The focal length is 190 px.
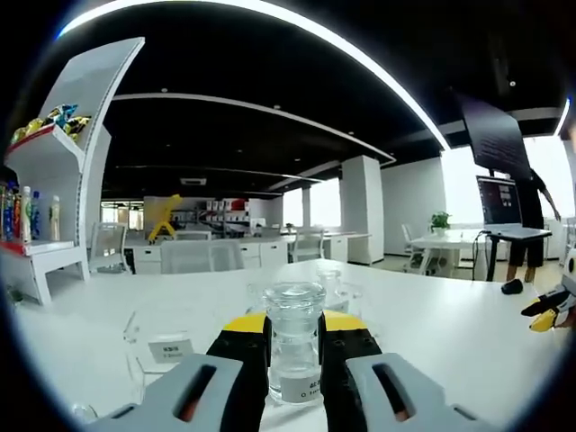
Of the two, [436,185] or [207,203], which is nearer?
[436,185]

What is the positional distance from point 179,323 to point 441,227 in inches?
113.39

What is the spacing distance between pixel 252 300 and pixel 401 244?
17.161ft

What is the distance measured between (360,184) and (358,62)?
3082 millimetres

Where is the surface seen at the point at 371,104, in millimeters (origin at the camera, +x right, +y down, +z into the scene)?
(1246, -1846, 2493)

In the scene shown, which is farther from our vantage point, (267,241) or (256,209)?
(256,209)

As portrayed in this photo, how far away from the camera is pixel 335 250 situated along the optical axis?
3041mm

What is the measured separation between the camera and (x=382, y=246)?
14.045 ft

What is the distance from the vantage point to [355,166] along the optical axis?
434.5 centimetres

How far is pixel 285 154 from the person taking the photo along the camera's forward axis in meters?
4.326

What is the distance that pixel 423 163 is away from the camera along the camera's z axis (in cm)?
393.2

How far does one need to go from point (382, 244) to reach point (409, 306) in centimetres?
427.2

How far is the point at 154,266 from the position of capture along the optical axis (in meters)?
1.686

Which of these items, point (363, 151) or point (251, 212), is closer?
point (363, 151)

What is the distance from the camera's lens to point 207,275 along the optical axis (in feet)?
2.566

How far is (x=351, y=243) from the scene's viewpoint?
4.152 meters

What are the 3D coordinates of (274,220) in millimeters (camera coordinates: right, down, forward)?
(-594, 27, 5612)
